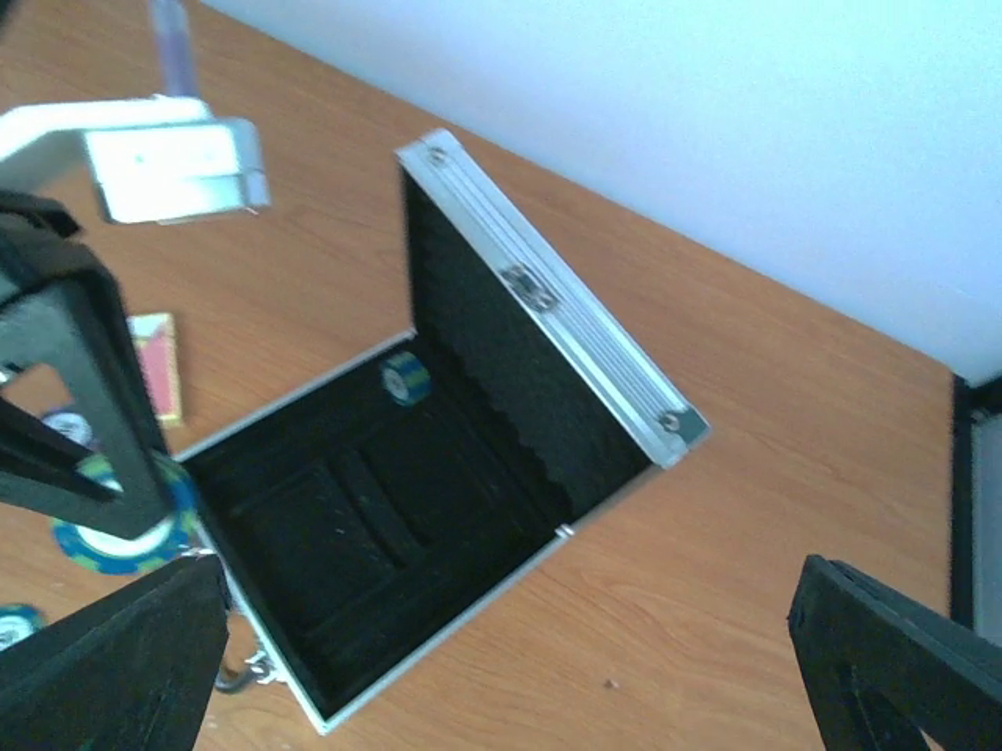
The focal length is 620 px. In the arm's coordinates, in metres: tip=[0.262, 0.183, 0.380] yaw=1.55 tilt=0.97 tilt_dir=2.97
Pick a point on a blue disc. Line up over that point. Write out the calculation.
Blue disc: pixel (99, 551)
Where the gripper would land: (390, 681)
Gap right in the image ≈ -0.107 m
Gap up in the image ≈ 0.026 m
Image right, in the arm's axes = (cos(yaw), sin(yaw)) = (cos(1.55), sin(1.55)) = (0.021, 1.000)
Image up, in the arm's axes = (-sin(yaw), cos(yaw)) = (-1.000, 0.021)
Move = gap right · image right + gap up · image up = -0.107 · (0.021, 1.000) + 0.026 · (-1.000, 0.021) = (-0.028, -0.106) m
Target = tip + move = (0.262, 0.183) + (-0.028, -0.106) = (0.234, 0.077) m
Length of the move = √((-0.028)² + (-0.106)²) = 0.110 m
Lined up already (within 0.02 m)? 0.110 ≥ 0.02, so no
